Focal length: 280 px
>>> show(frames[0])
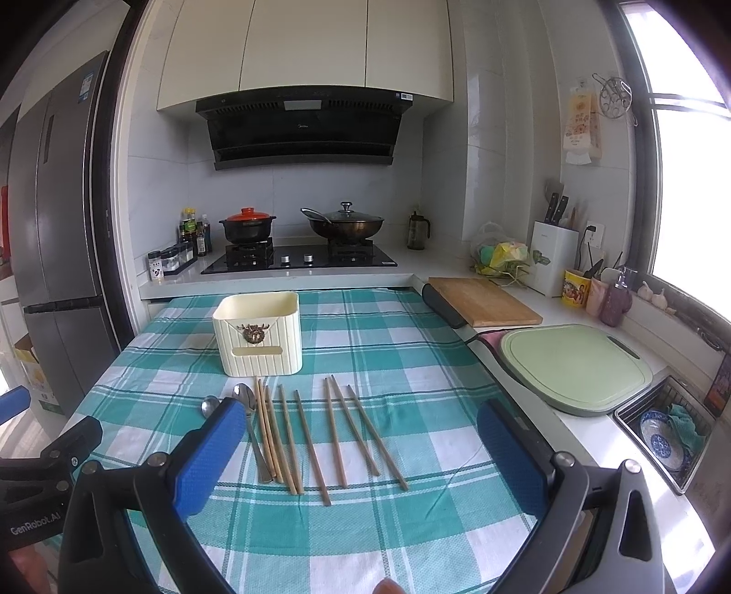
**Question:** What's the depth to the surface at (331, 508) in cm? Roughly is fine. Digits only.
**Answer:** 28

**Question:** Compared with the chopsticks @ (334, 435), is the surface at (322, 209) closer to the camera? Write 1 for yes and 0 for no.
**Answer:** 0

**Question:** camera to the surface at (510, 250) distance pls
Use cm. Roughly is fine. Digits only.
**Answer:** 83

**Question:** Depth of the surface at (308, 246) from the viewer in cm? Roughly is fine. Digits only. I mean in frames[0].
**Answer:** 136

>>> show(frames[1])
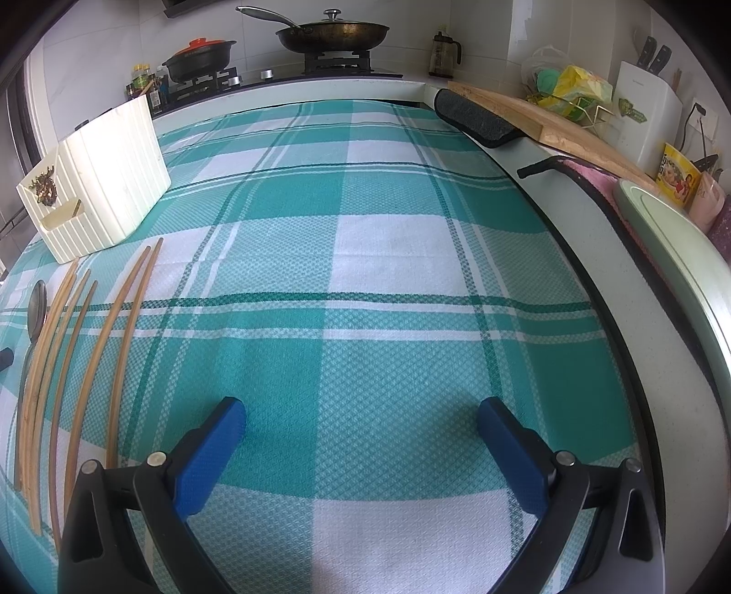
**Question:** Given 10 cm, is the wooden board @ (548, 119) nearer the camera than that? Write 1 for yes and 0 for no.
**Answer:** 0

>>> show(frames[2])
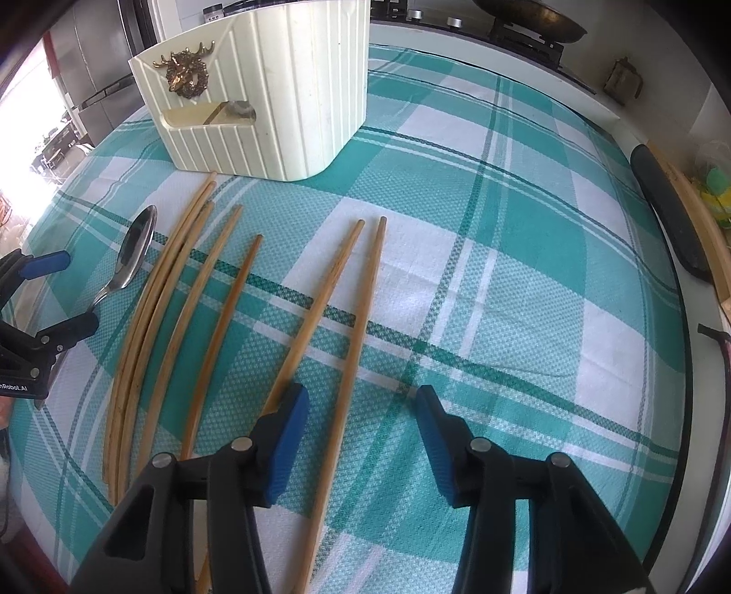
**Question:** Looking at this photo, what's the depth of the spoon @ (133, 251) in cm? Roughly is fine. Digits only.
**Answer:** 14

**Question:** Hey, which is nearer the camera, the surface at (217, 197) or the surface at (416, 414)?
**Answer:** surface at (416, 414)

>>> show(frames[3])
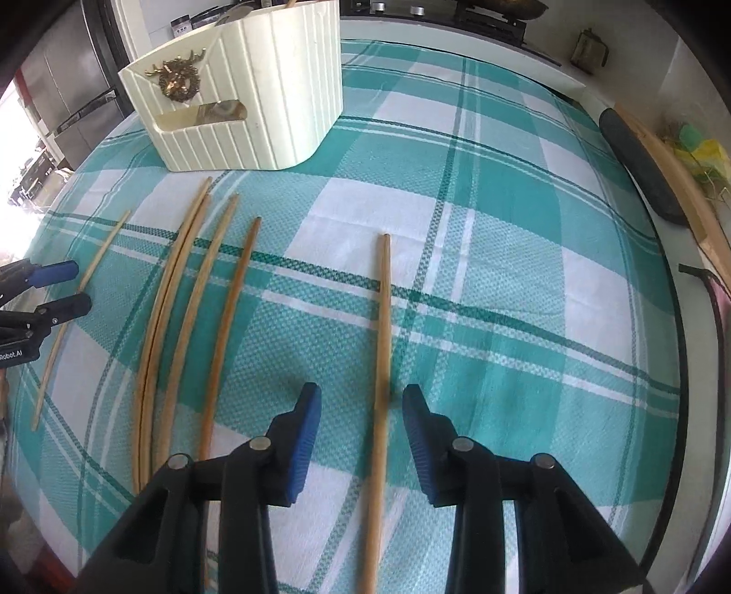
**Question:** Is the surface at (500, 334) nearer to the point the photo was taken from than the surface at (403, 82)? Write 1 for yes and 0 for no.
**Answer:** 1

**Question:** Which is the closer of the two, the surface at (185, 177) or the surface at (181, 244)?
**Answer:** surface at (181, 244)

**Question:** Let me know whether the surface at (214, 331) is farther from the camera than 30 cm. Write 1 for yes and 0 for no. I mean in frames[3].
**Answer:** 0

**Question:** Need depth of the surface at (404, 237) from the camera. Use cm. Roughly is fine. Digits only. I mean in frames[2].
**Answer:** 16

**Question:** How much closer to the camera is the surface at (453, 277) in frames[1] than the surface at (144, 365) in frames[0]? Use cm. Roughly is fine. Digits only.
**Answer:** 34

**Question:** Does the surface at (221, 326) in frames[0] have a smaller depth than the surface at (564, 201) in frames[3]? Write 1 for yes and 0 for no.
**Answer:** 0

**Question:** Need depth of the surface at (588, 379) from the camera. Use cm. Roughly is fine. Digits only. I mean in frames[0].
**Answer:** 37

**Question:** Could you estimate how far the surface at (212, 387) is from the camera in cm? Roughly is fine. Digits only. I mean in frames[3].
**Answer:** 13

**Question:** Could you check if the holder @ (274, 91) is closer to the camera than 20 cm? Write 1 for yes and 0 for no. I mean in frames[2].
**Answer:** 1

